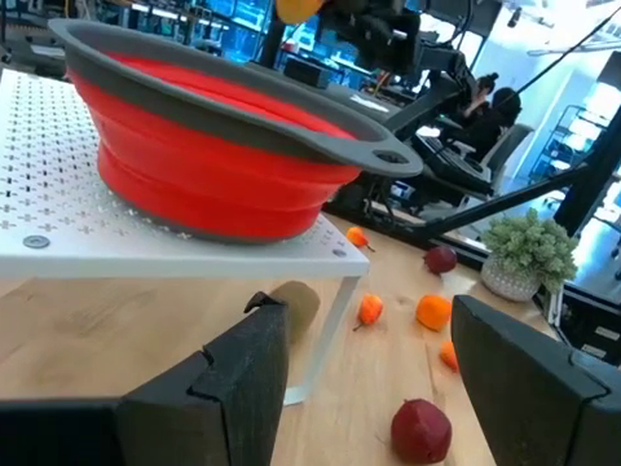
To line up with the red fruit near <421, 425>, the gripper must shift right.
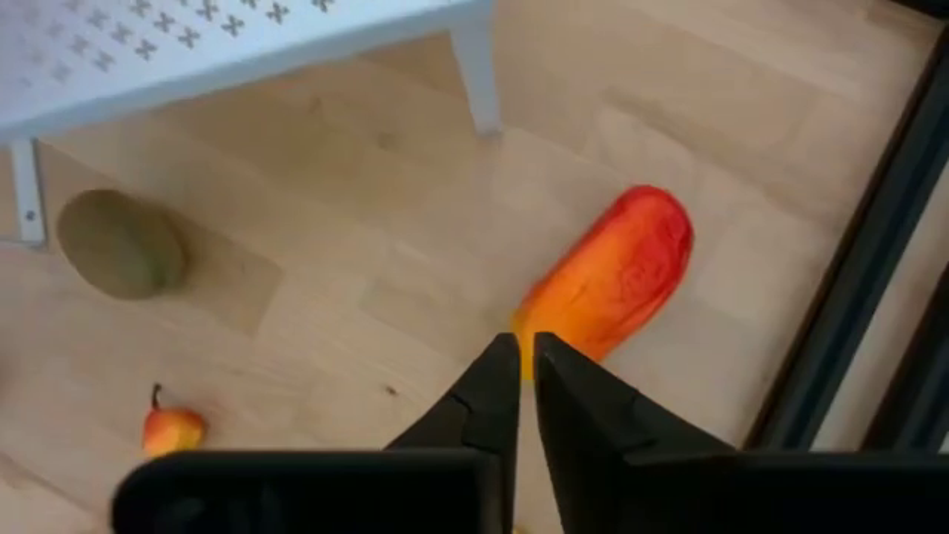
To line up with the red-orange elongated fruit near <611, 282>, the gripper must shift right.
